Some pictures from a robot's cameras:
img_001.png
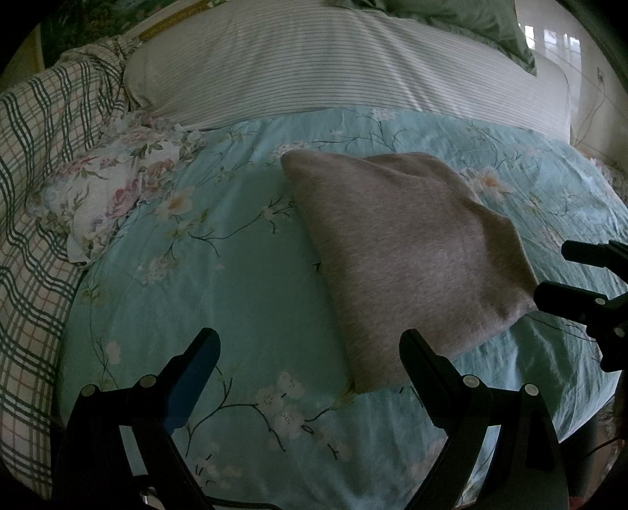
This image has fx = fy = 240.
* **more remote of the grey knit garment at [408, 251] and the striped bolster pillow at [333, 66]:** the striped bolster pillow
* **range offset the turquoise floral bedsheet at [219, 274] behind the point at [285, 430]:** 11.4 cm
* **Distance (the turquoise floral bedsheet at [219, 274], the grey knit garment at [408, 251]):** 21.0 cm
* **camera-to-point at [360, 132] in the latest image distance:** 43.4 cm
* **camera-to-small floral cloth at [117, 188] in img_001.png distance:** 35.3 cm
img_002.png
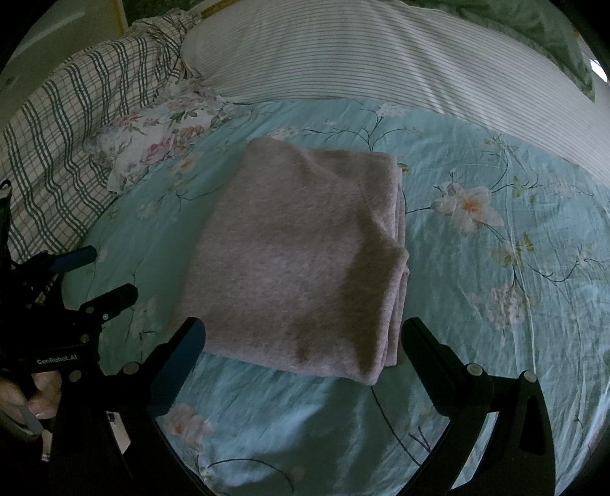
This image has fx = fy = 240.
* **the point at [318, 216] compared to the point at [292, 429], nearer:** the point at [292, 429]
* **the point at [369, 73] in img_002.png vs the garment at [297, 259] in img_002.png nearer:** the garment at [297, 259] in img_002.png
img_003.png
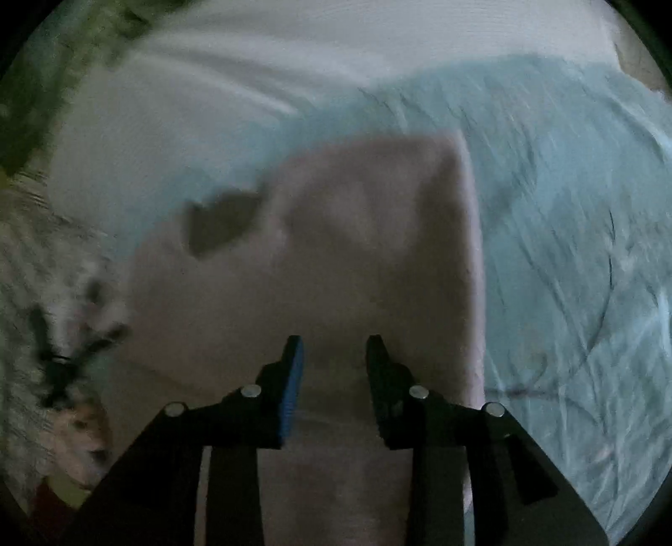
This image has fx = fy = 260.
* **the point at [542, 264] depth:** 11.6 cm
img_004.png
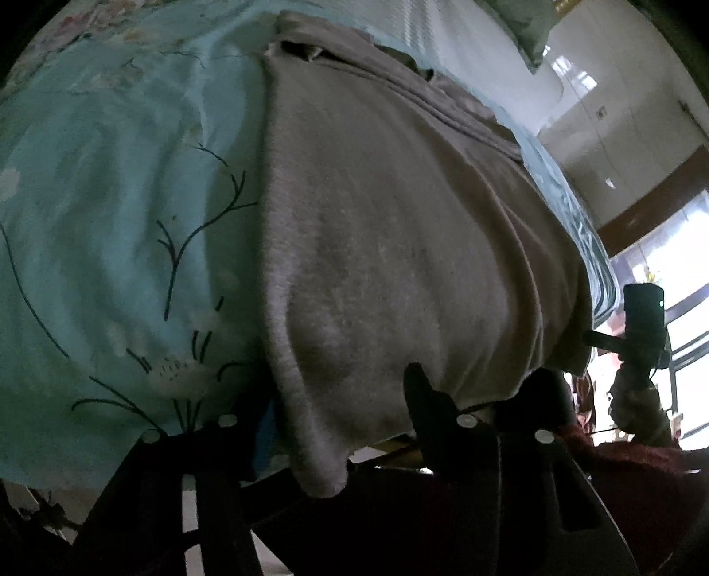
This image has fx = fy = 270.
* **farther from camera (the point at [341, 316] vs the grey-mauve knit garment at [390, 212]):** the grey-mauve knit garment at [390, 212]
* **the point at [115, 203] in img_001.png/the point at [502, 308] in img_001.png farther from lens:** the point at [115, 203] in img_001.png
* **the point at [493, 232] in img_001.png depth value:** 21.3 cm
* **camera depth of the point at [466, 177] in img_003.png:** 16.2 cm
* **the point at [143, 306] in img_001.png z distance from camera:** 25.6 cm
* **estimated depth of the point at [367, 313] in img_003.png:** 15.9 cm
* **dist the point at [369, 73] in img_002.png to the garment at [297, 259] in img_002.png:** 46.9 cm
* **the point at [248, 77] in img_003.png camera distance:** 27.8 cm
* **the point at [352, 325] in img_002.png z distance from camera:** 17.0 cm
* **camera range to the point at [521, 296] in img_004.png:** 20.1 cm
